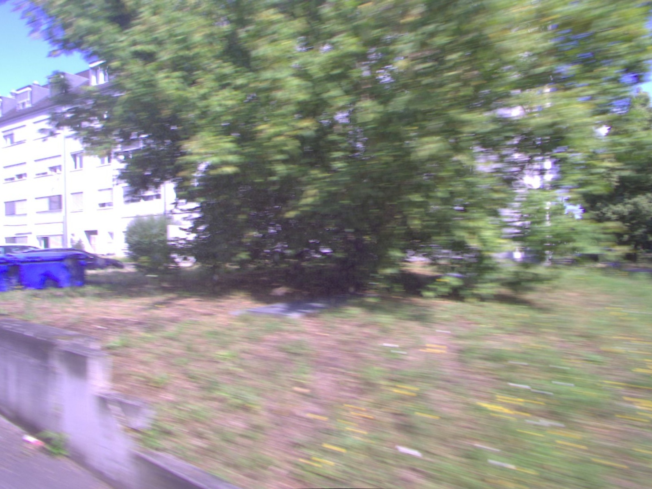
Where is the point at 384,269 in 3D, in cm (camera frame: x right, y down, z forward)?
(96, 40, 656)

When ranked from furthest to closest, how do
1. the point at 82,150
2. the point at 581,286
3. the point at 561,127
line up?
the point at 581,286 > the point at 82,150 > the point at 561,127

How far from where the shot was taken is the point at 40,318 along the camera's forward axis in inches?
163

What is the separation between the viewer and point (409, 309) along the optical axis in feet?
16.2

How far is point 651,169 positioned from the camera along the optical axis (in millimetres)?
4929

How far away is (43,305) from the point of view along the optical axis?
16.8ft

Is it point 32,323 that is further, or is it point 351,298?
point 351,298

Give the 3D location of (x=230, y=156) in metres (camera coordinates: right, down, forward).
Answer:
(-1.12, -0.99, 4.76)

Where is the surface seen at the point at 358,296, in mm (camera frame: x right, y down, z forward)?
(469, 707, 5663)

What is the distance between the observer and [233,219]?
5897 millimetres

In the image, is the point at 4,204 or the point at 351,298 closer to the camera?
the point at 351,298

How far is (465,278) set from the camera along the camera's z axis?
5248 mm

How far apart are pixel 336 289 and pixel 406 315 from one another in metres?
2.12

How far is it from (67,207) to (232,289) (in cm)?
3239

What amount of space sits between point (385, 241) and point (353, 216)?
1.27m

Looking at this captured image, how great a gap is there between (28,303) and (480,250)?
5.90 metres

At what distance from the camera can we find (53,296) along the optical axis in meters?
6.20

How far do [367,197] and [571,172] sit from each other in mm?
3350

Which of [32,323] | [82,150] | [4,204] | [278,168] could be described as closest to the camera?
[32,323]

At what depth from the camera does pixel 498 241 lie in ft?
16.5

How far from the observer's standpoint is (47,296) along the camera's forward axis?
6.32m

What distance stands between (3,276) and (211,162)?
5900mm
